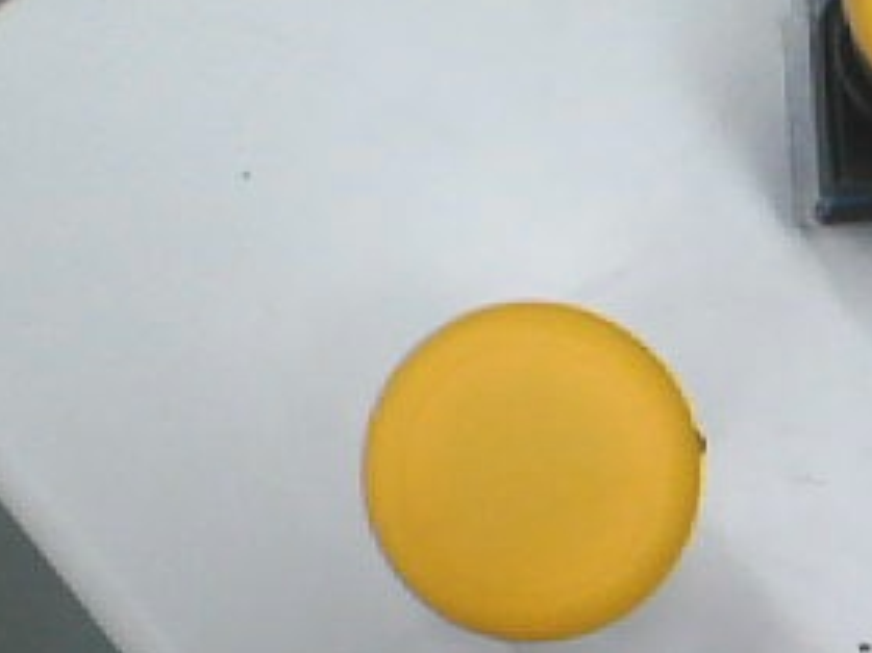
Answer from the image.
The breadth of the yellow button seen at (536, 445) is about 3.7 centimetres.
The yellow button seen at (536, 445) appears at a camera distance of 16.8 centimetres.
